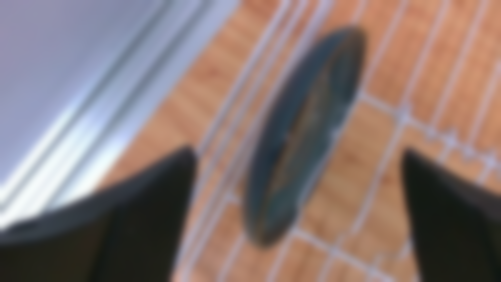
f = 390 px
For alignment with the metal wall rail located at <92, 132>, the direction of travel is left.
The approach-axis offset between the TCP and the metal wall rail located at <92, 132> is 9.6 centimetres.
